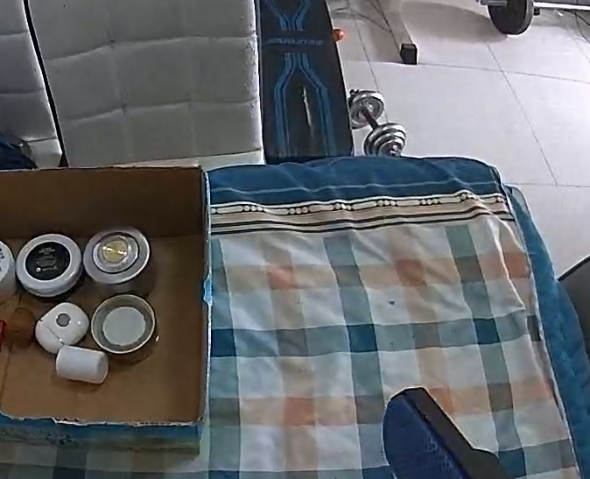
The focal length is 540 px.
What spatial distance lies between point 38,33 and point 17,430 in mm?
689

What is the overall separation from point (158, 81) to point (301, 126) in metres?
0.719

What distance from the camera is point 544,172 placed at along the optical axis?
1782 mm

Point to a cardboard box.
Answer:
(203, 307)

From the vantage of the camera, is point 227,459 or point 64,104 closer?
point 227,459

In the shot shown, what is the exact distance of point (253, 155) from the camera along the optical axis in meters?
1.097

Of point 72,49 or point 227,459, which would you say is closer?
point 227,459

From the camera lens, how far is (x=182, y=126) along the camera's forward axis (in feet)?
3.354

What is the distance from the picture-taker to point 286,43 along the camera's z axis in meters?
1.727

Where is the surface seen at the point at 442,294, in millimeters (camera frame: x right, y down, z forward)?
(167, 60, 588)

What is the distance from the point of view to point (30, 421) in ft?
1.189

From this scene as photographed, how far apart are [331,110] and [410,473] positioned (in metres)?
1.597

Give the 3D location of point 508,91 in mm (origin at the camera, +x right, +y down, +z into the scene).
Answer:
(883, -572, 2007)

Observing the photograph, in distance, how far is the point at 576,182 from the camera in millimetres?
1781

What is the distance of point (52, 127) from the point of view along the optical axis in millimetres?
1048

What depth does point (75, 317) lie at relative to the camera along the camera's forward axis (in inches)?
20.17

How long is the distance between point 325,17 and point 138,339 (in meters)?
1.599

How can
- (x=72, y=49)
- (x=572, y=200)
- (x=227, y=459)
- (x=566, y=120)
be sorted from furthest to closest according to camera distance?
(x=566, y=120)
(x=572, y=200)
(x=72, y=49)
(x=227, y=459)
